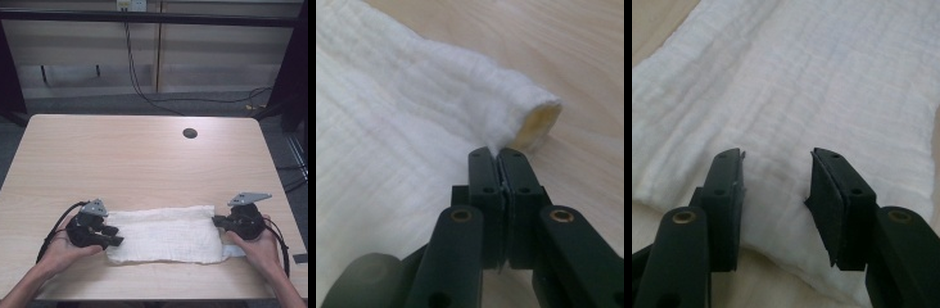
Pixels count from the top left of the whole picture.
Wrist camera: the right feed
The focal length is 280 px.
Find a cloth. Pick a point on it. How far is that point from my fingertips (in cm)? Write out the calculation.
Where the fingertips would meet: at (773, 172), depth ≈ 11.4 cm
Cloth: at (812, 83), depth ≈ 14.7 cm
Forward = object depth - fingertip depth = 14.7 - 11.4 = 3.3 cm
Right of the fingertips ≈ 2.3 cm
Down from the fingertips ≈ -4.4 cm
Distance = √(forward² + right² + down²) = √(3.3² + 2.3² + (-4.4)²) = 6.0 cm
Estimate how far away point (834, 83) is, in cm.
15.1
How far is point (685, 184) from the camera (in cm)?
9.7
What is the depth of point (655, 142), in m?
0.112
